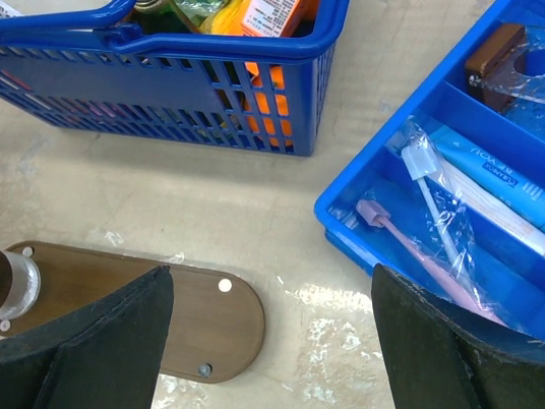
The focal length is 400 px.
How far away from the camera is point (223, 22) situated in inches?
14.37

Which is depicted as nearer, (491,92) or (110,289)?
(491,92)

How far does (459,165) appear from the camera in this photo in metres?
0.37

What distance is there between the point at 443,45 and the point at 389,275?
401 mm

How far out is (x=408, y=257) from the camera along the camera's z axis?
356mm

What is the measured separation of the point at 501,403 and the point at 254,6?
0.34 m

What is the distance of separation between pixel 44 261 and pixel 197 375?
0.672ft

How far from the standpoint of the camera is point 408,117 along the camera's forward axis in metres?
0.33

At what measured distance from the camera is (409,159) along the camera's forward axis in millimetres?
324

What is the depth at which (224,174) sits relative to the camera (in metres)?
0.44

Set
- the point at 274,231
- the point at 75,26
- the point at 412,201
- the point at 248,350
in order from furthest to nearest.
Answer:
the point at 274,231 → the point at 412,201 → the point at 248,350 → the point at 75,26

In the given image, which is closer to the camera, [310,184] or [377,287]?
[377,287]

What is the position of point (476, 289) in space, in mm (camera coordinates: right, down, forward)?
(159, 66, 306)

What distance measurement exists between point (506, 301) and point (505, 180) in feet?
0.35

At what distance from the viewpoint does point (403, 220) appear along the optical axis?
1.220ft

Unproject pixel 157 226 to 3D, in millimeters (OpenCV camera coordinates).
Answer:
(-125, 24, 432)

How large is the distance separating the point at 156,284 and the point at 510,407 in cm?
10.0

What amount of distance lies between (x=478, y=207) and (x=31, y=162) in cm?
50.0

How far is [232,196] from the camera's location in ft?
1.41

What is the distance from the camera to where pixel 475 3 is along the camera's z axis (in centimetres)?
45.4

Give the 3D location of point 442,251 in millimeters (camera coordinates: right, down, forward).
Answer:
(142, 40, 330)

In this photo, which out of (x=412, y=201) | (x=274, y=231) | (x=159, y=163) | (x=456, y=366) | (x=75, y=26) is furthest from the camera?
(x=159, y=163)
